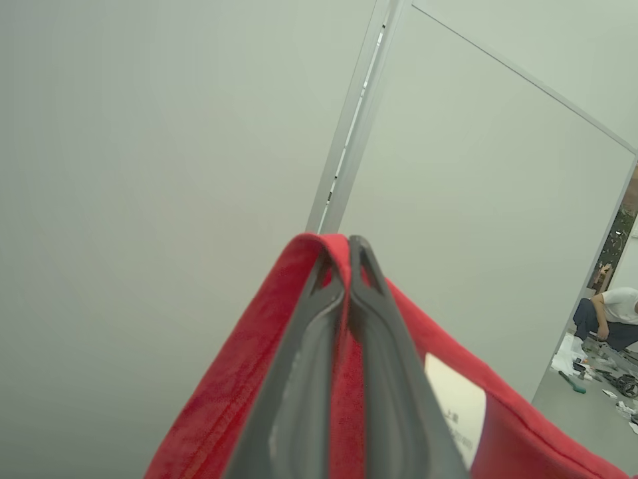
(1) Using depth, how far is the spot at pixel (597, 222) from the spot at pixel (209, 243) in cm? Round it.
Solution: 124 centimeters
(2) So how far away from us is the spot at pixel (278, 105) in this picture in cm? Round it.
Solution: 59 centimeters
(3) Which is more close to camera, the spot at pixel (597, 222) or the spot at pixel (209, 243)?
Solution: the spot at pixel (209, 243)
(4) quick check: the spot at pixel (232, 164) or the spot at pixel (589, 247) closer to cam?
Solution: the spot at pixel (232, 164)
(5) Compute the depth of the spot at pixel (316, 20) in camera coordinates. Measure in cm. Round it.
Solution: 57 centimeters
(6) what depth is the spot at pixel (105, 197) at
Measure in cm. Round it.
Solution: 54 centimeters
